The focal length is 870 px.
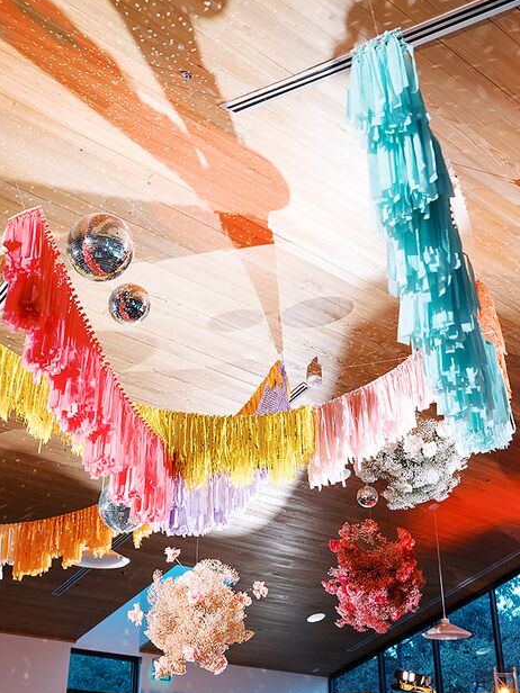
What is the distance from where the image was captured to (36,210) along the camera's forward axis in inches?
147

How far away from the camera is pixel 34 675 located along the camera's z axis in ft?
36.8

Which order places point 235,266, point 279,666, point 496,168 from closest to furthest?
point 496,168, point 235,266, point 279,666

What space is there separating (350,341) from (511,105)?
2982 millimetres

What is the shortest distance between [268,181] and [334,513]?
6.00m

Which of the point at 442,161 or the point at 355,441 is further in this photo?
the point at 355,441

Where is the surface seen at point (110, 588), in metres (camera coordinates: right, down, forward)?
(-1.89, 3.05, 10.98)

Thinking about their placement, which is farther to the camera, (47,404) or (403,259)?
(47,404)

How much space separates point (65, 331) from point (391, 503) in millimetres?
4401

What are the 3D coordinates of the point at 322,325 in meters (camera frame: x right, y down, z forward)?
(0.48, -0.16, 6.72)

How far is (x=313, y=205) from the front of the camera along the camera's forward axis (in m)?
5.24

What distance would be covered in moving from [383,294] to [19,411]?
9.76ft

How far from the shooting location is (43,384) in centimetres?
447

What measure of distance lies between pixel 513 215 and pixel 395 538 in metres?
6.44

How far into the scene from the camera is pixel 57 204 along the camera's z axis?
16.9 ft

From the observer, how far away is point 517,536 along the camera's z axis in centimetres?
1203

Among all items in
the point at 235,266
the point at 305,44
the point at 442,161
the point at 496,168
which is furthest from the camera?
the point at 235,266

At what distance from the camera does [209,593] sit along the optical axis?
25.2 ft

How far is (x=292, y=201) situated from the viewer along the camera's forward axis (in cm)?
521

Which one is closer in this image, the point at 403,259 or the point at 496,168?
the point at 403,259

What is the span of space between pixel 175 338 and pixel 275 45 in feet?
9.90

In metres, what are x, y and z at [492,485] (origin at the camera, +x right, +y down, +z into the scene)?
(2.66, 1.59, 10.32)

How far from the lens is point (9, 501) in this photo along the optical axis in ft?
28.1
